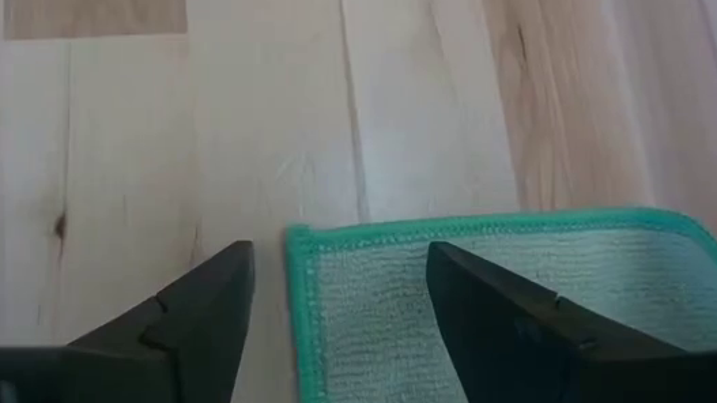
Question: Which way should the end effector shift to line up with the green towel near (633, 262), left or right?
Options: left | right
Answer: right

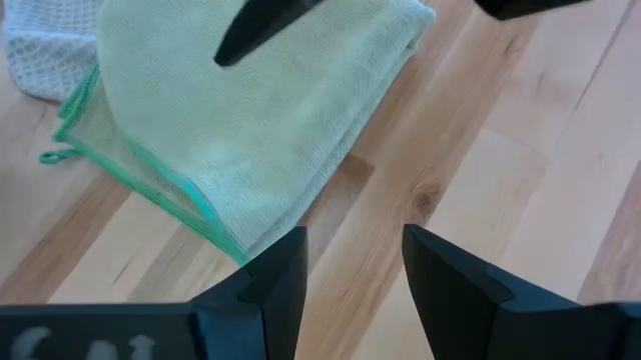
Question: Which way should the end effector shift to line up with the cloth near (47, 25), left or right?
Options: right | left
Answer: left

